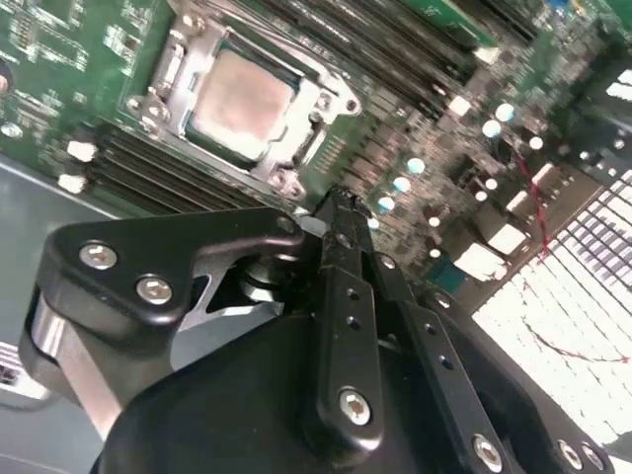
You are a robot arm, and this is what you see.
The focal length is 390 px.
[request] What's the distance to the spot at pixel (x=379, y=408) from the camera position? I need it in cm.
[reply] Maybe 6.4 cm.
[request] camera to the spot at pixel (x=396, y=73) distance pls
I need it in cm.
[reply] 18.7 cm, roughly.
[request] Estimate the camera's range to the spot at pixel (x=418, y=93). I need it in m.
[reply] Roughly 0.191 m.
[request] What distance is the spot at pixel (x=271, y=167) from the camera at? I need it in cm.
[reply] About 20.8 cm.
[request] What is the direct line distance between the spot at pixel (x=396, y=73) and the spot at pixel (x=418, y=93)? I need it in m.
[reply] I get 0.014 m.
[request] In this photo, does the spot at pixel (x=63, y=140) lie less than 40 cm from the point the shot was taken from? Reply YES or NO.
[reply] YES
